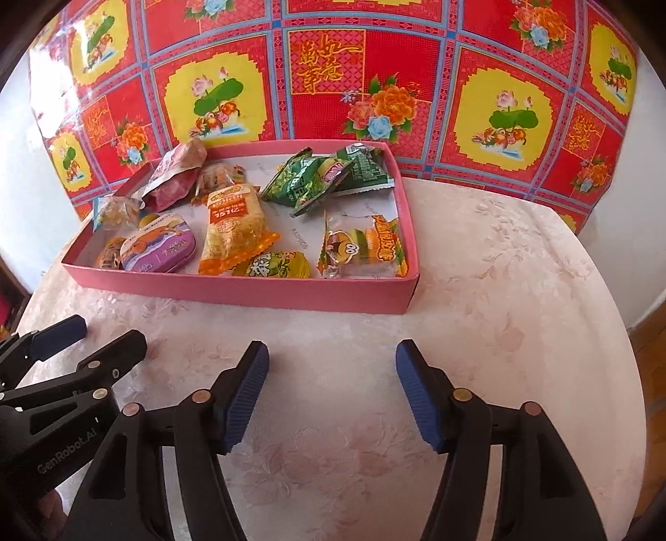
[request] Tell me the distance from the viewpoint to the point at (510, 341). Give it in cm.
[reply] Its depth is about 12.3 cm.
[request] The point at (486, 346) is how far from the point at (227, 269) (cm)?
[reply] Just about 15.2 cm.
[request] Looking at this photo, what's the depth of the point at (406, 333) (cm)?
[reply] It's 13.1 cm away.
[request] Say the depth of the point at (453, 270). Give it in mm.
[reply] It's 158 mm away.
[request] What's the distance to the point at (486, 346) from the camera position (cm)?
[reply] Approximately 12.3 cm.
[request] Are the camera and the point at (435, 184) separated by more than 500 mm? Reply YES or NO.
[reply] NO
